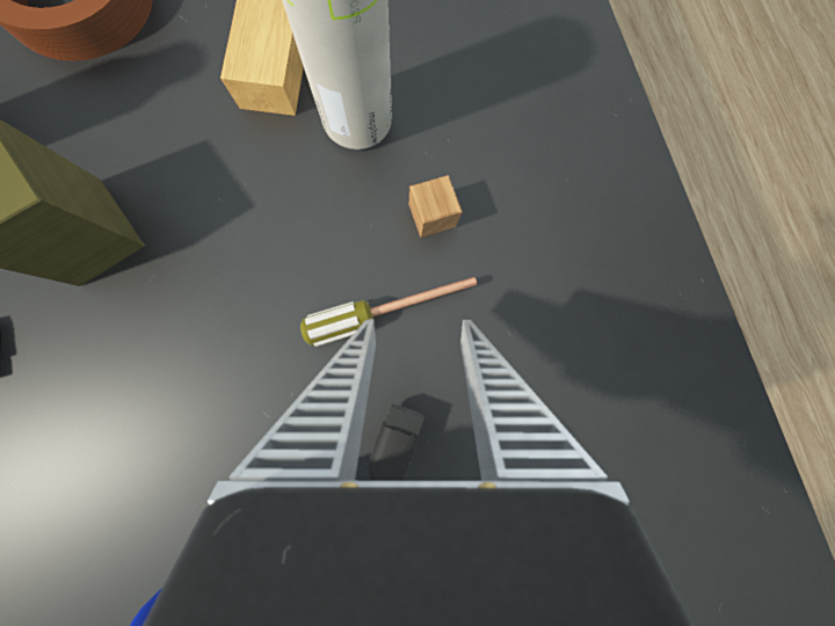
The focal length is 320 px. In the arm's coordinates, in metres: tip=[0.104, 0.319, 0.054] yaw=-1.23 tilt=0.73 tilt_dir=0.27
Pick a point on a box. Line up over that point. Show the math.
Box: pixel (56, 215)
Going straight down, the gripper lands at: (412, 340)
Gap right in the picture ≈ -0.194 m
Gap up in the picture ≈ 0.064 m
Picture right, in the arm's axes = (cos(yaw), sin(yaw)) = (cos(-1.23), sin(-1.23)) = (0.334, -0.942)
Picture up, in the arm's axes = (-sin(yaw), cos(yaw)) = (0.942, 0.334)
Move = gap right × picture right + gap up × picture up = -0.194 × (0.334, -0.942) + 0.064 × (0.942, 0.334) = (-0.005, 0.204) m
Goal = tip + move = (0.104, 0.319) + (-0.005, 0.204) = (0.099, 0.523) m
Length of the move = √((-0.005)² + 0.204²) = 0.204 m
Lined up to begin with (within 0.02 m)? 0.204 ≥ 0.02, so no
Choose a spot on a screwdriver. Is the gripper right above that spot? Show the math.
Screwdriver: pixel (358, 312)
Going straight down, the gripper lands at: (412, 340)
Gap right in the picture ≈ -0.036 m
Gap up in the picture ≈ 0.017 m
Picture right, in the arm's axes = (cos(yaw), sin(yaw)) = (cos(-1.23), sin(-1.23)) = (0.334, -0.942)
Picture up, in the arm's axes = (-sin(yaw), cos(yaw)) = (0.942, 0.334)
Move = gap right × picture right + gap up × picture up = -0.036 × (0.334, -0.942) + 0.017 × (0.942, 0.334) = (0.004, 0.040) m
Goal = tip + move = (0.104, 0.319) + (0.004, 0.040) = (0.108, 0.359) m
Length of the move = √(0.004² + 0.040²) = 0.040 m
Lined up (within 0.02 m)? 0.040 ≥ 0.02, so no
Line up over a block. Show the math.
Block: pixel (434, 205)
Going straight down, the gripper lands at: (412, 340)
Gap right in the picture ≈ 0.013 m
Gap up in the picture ≈ 0.089 m
Picture right, in the arm's axes = (cos(yaw), sin(yaw)) = (cos(-1.23), sin(-1.23)) = (0.334, -0.942)
Picture up, in the arm's axes = (-sin(yaw), cos(yaw)) = (0.942, 0.334)
Move = gap right × picture right + gap up × picture up = 0.013 × (0.334, -0.942) + 0.089 × (0.942, 0.334) = (0.088, 0.017) m
Goal = tip + move = (0.104, 0.319) + (0.088, 0.017) = (0.192, 0.336) m
Length of the move = √(0.088² + 0.017²) = 0.090 m
Lined up to begin with (within 0.02 m)? 0.090 ≥ 0.02, so no
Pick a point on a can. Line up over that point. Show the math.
Can: pixel (346, 65)
Going straight down, the gripper lands at: (412, 340)
Gap right in the picture ≈ -0.039 m
Gap up in the picture ≈ 0.144 m
Picture right, in the arm's axes = (cos(yaw), sin(yaw)) = (cos(-1.23), sin(-1.23)) = (0.334, -0.942)
Picture up, in the arm's axes = (-sin(yaw), cos(yaw)) = (0.942, 0.334)
Move = gap right × picture right + gap up × picture up = -0.039 × (0.334, -0.942) + 0.144 × (0.942, 0.334) = (0.123, 0.085) m
Goal = tip + move = (0.104, 0.319) + (0.123, 0.085) = (0.227, 0.404) m
Length of the move = √(0.123² + 0.085²) = 0.150 m
Lined up to begin with (within 0.02 m)? 0.150 ≥ 0.02, so no
